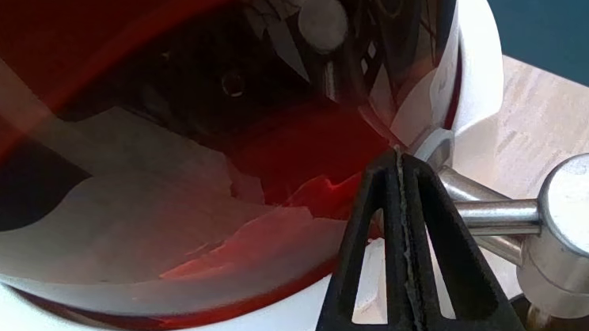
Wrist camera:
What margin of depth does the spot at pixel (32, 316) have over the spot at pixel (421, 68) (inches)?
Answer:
Approximately 1.2 inches.
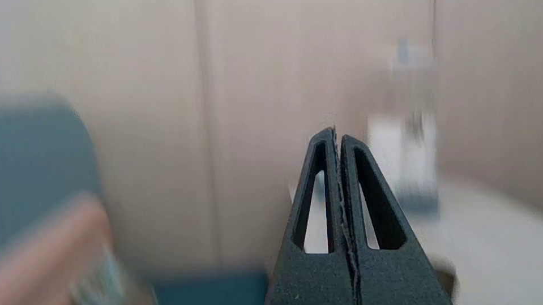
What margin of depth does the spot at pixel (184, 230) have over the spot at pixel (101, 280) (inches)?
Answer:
Approximately 15.7 inches.
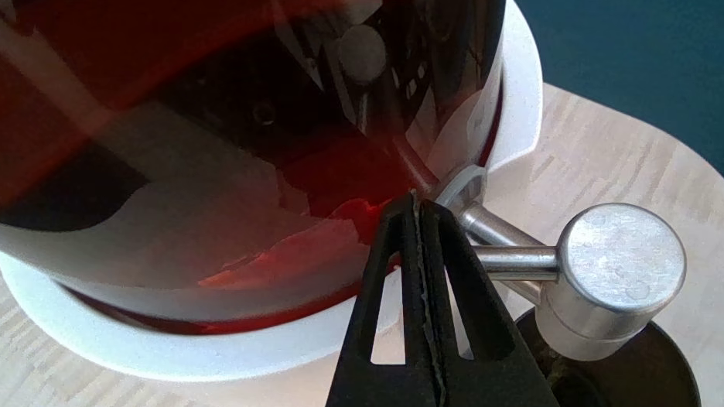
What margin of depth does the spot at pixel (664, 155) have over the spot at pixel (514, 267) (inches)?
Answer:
Approximately 11.1 inches.
